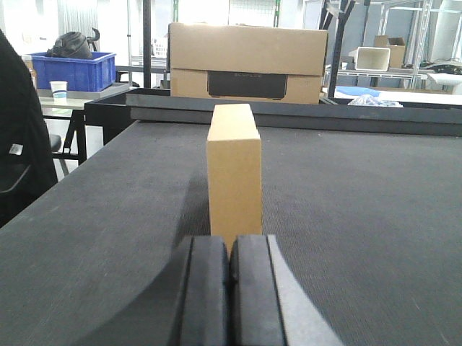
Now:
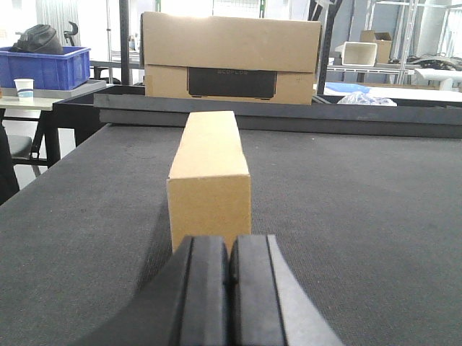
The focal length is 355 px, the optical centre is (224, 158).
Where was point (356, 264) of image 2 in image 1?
[345, 224]
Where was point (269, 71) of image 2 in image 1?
[280, 74]
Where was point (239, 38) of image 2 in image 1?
[254, 45]
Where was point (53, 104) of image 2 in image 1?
[85, 104]
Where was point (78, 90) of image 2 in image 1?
[105, 92]
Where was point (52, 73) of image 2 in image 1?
[82, 76]
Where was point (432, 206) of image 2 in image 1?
[416, 187]
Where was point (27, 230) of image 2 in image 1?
[87, 195]
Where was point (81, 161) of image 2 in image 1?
[120, 149]
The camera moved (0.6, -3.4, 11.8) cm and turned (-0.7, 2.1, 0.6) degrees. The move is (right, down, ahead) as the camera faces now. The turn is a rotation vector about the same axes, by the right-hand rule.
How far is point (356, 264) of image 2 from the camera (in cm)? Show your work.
Match in image 1: (345, 224)
Lens distortion: small
Corrected for the turn = (345, 224) rotated by (0.7, -2.1, -0.6) degrees = (331, 218)
Disparity in y = 218 - 264 = -46 px
Pixels from centre = 218 - 158 = 60 px
Depth = (focal length * move down - pixels from centre * move ahead) / disparity = (355 * (-3.4) - 60 * 11.8) / (-46) = (-1207 - 708) / (-46) = -1915 / (-46) = 41.6 cm
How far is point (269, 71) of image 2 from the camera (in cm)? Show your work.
Match in image 1: (280, 74)
Lens distortion: small
Corrected for the turn = (280, 74) rotated by (0.7, -2.1, -0.6) degrees = (266, 69)
Disparity in x = 266 - 269 = -3 px, too small to triangulate
Estimated depth ~ 98.2 cm
